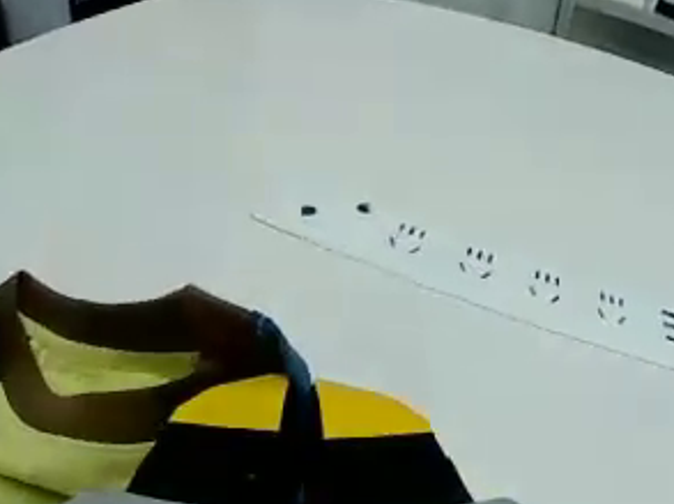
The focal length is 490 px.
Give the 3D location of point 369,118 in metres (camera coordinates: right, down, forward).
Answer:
(0.027, -0.108, 0.383)

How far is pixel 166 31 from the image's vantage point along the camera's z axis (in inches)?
20.47

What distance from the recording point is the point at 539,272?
26.3cm

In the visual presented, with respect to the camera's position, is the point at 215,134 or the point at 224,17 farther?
the point at 224,17

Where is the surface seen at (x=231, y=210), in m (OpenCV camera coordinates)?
(-0.062, -0.024, 0.281)

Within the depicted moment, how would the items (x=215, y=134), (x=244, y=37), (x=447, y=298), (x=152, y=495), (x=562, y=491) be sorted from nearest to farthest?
1. (x=152, y=495)
2. (x=562, y=491)
3. (x=447, y=298)
4. (x=215, y=134)
5. (x=244, y=37)

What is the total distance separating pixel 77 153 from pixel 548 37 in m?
0.679

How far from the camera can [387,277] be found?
0.253m

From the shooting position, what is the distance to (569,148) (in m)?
0.379

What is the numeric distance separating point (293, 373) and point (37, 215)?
22.6 cm

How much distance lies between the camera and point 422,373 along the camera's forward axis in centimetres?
21.0

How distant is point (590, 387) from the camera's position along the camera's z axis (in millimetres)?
206

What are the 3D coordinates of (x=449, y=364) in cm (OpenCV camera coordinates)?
(5.1, 5.3, 21.5)

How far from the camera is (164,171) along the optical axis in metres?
0.303

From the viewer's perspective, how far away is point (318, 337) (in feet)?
0.725

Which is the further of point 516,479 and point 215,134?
point 215,134

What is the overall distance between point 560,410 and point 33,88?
0.491 meters

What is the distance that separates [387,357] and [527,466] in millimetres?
80

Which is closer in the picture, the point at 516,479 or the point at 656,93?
the point at 516,479

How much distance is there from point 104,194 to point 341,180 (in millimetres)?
154

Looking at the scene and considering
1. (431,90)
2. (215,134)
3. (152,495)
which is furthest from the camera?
(431,90)

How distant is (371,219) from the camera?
288mm

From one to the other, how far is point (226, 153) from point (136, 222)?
0.090 metres
